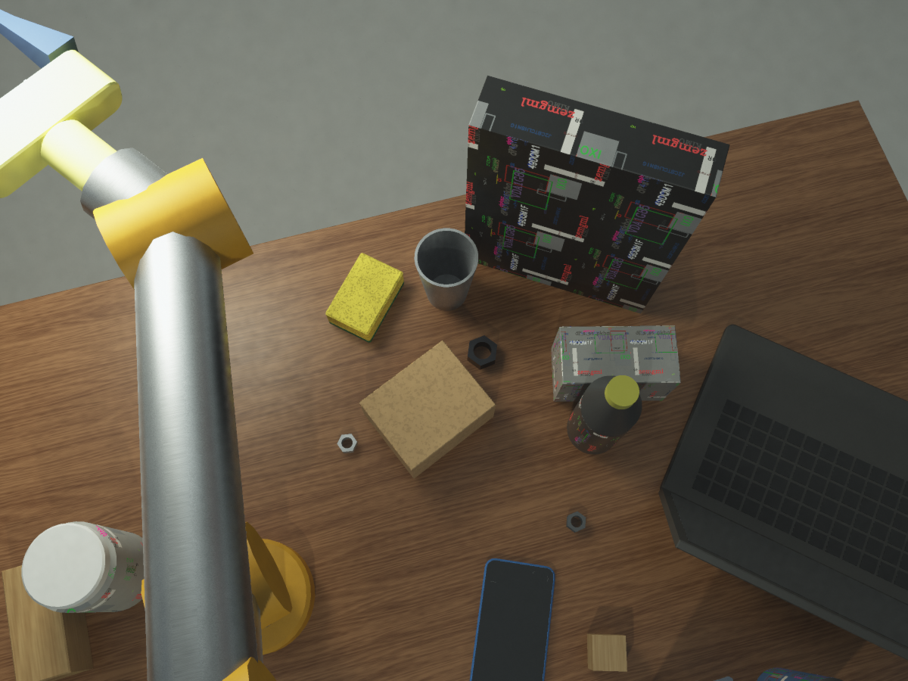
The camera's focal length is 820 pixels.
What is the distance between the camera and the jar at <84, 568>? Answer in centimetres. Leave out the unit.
75

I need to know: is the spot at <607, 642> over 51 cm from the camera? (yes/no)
yes

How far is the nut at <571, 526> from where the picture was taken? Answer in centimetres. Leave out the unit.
88

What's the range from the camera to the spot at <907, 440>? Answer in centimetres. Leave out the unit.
91

